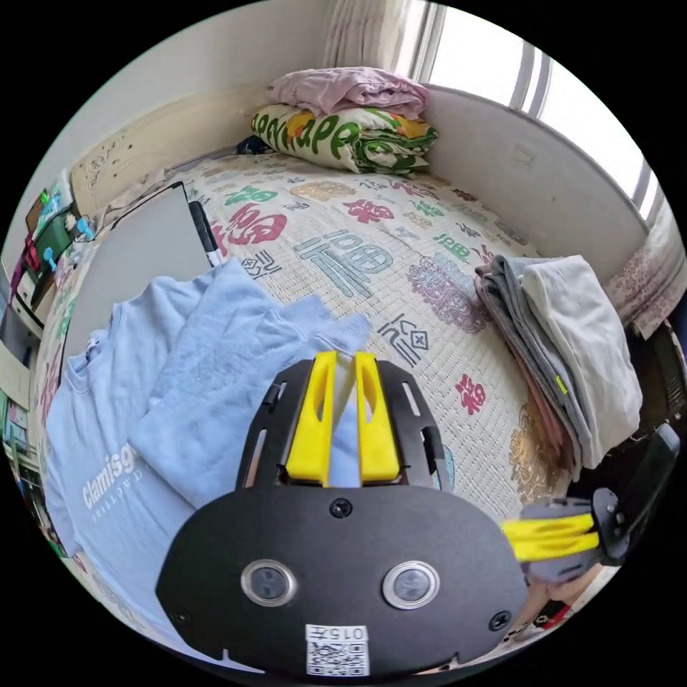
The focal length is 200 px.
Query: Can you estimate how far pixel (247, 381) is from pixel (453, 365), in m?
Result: 0.274 meters
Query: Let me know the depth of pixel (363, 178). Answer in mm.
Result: Somewhere near 669 millimeters.
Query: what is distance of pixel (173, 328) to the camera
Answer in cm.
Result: Estimated at 21.4 centimeters.
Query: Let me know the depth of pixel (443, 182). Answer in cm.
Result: 84.0 centimeters, roughly.
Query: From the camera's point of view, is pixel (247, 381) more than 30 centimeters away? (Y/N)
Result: N
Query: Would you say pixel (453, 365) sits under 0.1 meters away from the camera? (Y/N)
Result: N
